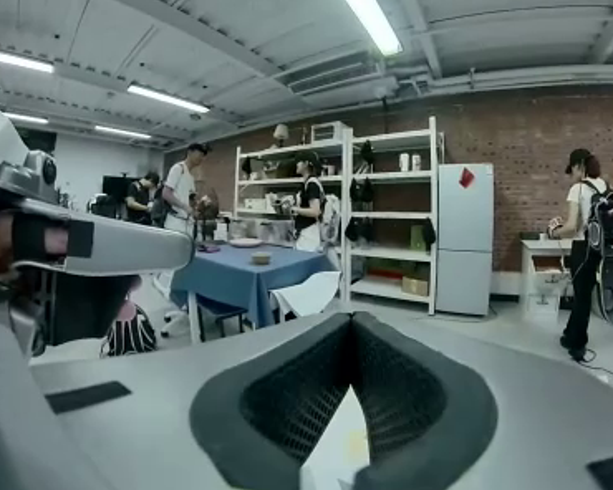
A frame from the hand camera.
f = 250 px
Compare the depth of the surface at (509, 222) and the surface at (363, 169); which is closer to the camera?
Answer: The surface at (509, 222)
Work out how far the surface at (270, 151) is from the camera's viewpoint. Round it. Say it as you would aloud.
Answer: Three hundred thirty-eight centimetres
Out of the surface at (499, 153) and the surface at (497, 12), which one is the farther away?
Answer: The surface at (499, 153)
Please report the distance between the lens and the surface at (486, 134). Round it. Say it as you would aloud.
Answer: Two hundred seventeen centimetres
